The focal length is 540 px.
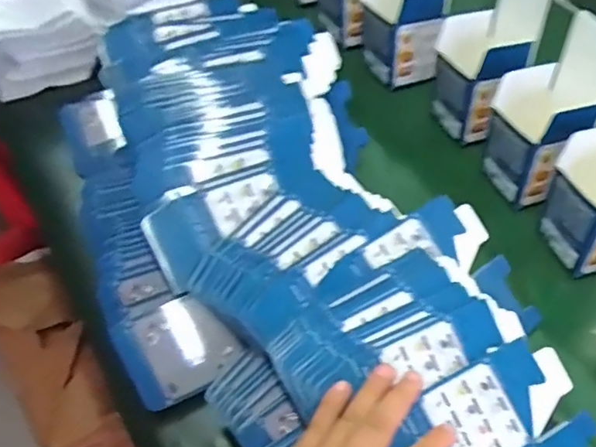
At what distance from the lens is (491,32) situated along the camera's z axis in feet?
2.306

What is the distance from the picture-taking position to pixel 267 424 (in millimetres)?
414

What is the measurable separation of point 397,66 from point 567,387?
52.2 centimetres

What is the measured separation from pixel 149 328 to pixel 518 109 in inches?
18.23

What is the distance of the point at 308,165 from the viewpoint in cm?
54.4

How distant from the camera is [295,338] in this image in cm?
42.1

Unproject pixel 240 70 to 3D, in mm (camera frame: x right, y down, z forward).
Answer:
(-54, -155, 627)

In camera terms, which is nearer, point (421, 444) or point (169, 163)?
point (421, 444)

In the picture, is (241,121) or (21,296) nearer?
(241,121)

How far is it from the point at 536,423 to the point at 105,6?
2.646 feet

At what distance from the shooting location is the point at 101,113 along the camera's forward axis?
0.685 m

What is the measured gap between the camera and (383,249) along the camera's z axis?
0.476 m

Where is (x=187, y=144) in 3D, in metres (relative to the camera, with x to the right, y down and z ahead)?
(-0.097, -0.069, 0.552)

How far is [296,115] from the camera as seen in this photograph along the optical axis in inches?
22.20

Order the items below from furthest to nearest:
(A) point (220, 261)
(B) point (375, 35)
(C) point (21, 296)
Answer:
(C) point (21, 296) > (B) point (375, 35) > (A) point (220, 261)

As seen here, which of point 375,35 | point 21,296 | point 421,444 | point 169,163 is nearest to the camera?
point 421,444

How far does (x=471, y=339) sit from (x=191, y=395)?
9.47 inches

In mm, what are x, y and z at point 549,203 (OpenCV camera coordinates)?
(270, -22, 554)

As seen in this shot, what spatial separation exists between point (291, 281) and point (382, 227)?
0.098 metres

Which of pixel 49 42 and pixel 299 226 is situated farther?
pixel 49 42

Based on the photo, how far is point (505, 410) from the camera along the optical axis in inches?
15.25

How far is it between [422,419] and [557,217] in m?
0.286

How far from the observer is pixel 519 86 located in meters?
0.608
